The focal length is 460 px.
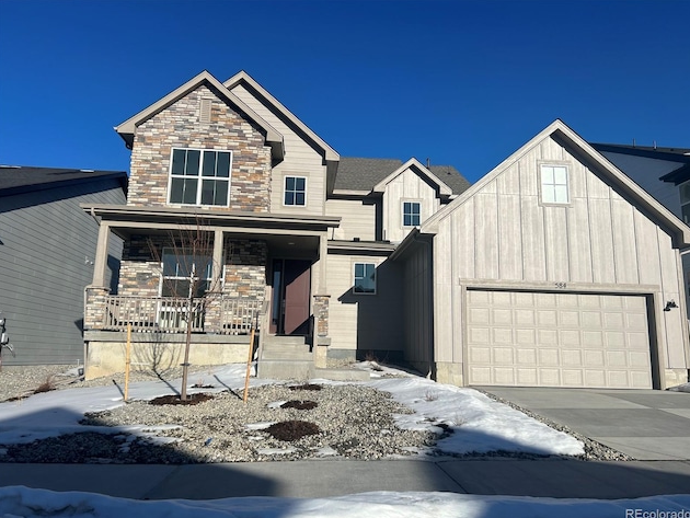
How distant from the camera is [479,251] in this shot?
10.9 metres

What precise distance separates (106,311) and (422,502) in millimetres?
10006

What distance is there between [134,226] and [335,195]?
768 centimetres

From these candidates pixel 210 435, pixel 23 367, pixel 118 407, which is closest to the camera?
pixel 210 435

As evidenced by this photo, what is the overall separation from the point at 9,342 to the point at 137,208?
5120 mm

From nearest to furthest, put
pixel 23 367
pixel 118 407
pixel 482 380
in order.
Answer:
1. pixel 118 407
2. pixel 482 380
3. pixel 23 367

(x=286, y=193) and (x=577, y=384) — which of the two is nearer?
(x=577, y=384)

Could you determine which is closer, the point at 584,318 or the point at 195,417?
the point at 195,417

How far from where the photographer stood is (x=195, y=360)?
36.3 ft

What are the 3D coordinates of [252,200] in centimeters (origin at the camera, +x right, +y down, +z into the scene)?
(-266, -167, 1320)

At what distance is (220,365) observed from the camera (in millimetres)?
11006

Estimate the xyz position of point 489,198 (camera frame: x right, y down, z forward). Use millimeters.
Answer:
(3491, -1461, 11114)

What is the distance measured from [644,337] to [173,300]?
36.7ft

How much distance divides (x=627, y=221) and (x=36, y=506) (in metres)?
12.3

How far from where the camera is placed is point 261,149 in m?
13.6

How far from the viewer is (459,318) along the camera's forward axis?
34.3ft

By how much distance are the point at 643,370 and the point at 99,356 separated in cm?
1273

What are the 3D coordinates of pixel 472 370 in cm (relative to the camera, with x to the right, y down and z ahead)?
(290, 254, 1042)

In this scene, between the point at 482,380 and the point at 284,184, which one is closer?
the point at 482,380

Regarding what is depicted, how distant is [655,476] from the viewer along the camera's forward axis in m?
4.50

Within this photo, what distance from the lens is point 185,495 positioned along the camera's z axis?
372 centimetres

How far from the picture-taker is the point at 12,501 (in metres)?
3.10

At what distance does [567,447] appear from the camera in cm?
546
